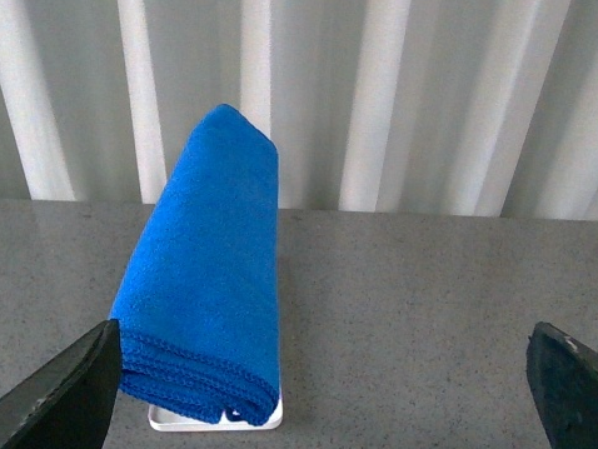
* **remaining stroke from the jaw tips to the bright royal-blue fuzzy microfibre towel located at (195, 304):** 14.5 cm.
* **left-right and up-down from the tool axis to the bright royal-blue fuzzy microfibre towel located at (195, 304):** Left 5.3 cm, down 10.3 cm.
